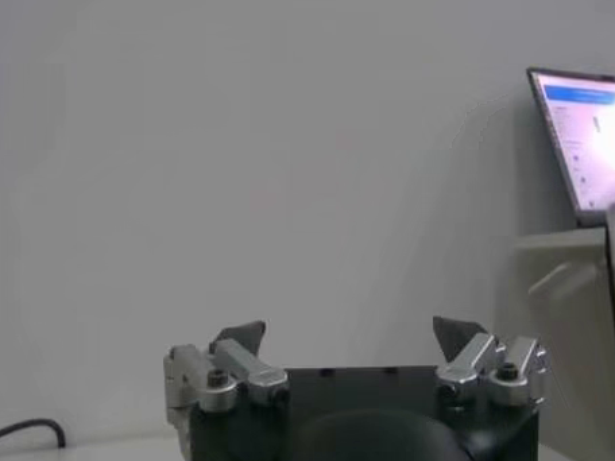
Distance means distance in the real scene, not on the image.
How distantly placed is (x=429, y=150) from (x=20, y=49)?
1.732 ft

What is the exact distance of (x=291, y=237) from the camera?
59.5 cm

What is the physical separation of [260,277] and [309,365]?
13.2 cm

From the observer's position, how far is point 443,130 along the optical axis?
0.652 metres

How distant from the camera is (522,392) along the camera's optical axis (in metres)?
0.140

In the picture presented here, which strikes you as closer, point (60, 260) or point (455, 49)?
point (60, 260)

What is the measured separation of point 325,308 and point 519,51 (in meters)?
0.511

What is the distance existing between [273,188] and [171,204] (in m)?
0.128

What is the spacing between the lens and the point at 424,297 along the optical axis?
62.0 centimetres

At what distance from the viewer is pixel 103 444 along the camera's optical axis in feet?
1.732

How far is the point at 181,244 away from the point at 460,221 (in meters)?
0.389

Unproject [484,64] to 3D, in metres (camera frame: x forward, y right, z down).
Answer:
(0.676, 0.278, -0.260)

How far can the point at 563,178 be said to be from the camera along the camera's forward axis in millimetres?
590

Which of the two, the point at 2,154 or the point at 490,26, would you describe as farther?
the point at 490,26

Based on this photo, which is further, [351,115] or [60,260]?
[351,115]

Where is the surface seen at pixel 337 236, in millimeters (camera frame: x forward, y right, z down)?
(608, 43, 8)

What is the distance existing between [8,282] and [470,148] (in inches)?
24.54

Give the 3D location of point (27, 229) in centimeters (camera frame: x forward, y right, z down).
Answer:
(53.3, -31.8, -0.1)

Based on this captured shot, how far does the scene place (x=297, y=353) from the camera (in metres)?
0.583

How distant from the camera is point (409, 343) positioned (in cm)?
60.9

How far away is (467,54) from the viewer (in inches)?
26.46
